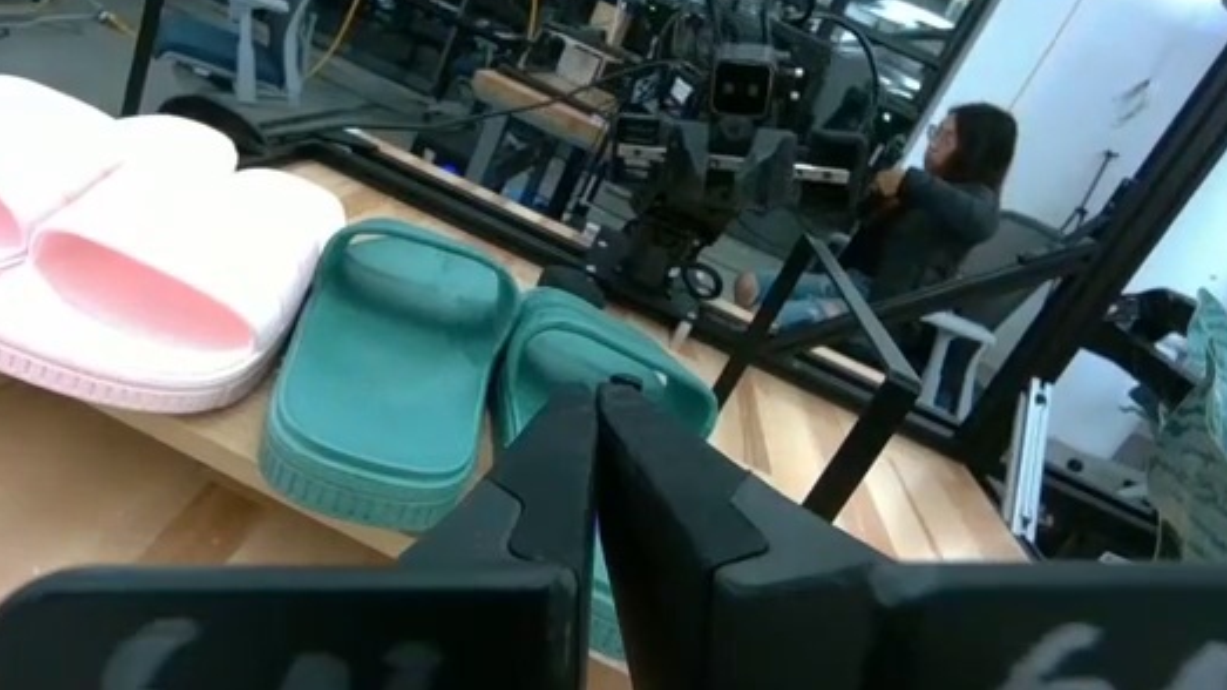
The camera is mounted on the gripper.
> In the camera view, does sliding the pink slide located at [139, 318] away from the teal slide located at [409, 313] mean moving it left or right?
left
> Seen by the camera, which item is not farther right, the pink slide located at [139, 318] or the teal slide located at [409, 313]?
the pink slide
